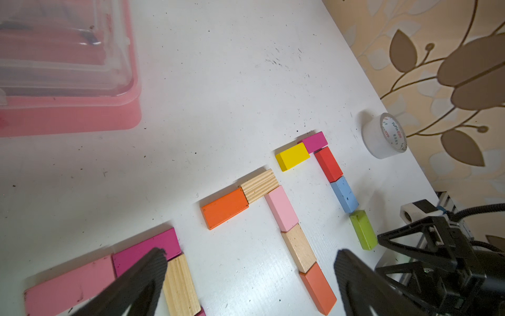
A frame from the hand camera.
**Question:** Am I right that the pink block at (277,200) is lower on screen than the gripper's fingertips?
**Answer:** no

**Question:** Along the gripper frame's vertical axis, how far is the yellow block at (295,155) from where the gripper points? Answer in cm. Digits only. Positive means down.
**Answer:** 4.8

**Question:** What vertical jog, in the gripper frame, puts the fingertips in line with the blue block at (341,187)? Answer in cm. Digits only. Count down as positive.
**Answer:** 11.0

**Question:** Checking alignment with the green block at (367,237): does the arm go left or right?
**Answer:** right

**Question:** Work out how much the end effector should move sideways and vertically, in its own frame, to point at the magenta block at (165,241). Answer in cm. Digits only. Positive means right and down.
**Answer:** (-9.6, 7.9)

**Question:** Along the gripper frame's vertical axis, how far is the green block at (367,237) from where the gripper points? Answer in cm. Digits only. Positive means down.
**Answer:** 18.3

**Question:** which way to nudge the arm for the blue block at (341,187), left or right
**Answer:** right

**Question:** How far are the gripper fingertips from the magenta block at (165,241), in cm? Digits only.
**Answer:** 14.5

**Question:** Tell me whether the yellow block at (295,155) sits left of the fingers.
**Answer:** no

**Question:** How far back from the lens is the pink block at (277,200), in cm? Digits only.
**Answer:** 26.9

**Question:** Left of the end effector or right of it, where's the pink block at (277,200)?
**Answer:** right

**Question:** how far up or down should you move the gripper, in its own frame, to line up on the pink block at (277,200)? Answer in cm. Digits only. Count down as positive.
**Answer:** 8.8

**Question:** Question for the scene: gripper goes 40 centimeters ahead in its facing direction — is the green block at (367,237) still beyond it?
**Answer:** no

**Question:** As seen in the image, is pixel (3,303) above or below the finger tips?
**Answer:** below

